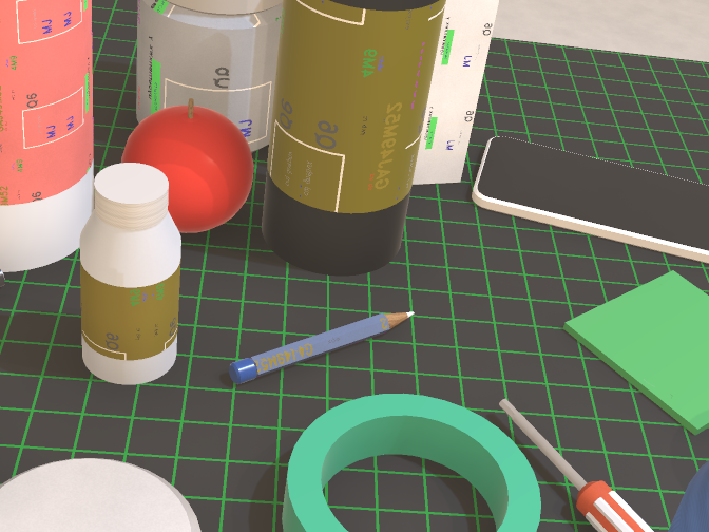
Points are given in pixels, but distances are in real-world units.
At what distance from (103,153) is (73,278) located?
112 mm

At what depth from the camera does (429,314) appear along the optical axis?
596 mm

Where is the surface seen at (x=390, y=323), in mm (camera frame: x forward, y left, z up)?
(576, -18, -28)

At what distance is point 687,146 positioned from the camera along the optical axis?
0.764 m

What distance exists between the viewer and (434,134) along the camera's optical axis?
0.668 metres

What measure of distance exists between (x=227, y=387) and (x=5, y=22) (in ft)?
0.604

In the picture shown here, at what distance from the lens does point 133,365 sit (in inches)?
20.66

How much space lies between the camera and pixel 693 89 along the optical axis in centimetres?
82.9

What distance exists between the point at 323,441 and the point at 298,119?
163 millimetres

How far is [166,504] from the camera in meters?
0.436

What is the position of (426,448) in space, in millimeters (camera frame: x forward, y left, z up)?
(514, -31, -79)

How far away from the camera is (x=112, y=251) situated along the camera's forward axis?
1.606 feet

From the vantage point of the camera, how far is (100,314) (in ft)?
1.669

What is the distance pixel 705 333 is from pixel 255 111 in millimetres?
273

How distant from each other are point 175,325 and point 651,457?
22.4 cm

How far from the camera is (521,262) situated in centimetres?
64.1

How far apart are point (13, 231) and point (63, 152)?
4.6 cm

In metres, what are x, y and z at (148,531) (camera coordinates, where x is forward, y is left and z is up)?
(0.426, 0.074, -0.095)
